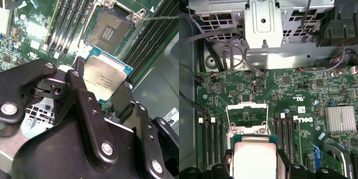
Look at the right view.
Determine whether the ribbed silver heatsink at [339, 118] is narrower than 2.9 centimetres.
nope
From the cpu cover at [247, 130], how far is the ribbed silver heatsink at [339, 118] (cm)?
15.6 centimetres
